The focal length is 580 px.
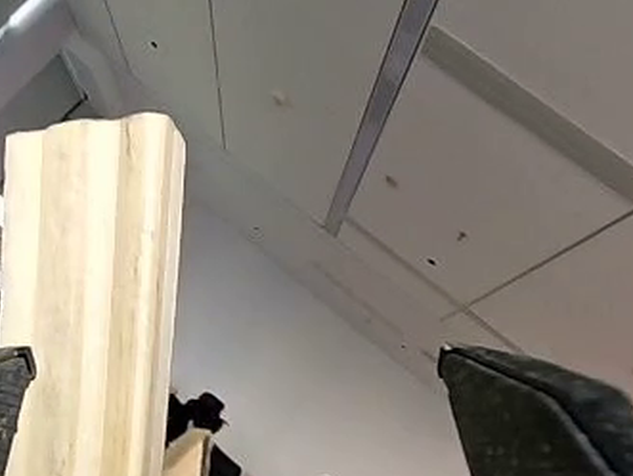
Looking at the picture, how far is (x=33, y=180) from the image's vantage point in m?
0.134

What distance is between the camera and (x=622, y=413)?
0.068 metres

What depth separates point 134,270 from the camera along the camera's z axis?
0.127m

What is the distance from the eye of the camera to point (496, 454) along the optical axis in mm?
82

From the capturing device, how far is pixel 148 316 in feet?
0.427

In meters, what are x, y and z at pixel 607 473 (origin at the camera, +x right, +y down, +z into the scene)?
(0.029, 0.024, 0.061)

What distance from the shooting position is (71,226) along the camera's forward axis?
129 mm

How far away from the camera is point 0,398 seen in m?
0.081

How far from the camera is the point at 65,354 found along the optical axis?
0.131 metres

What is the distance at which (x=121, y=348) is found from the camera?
13.0 cm
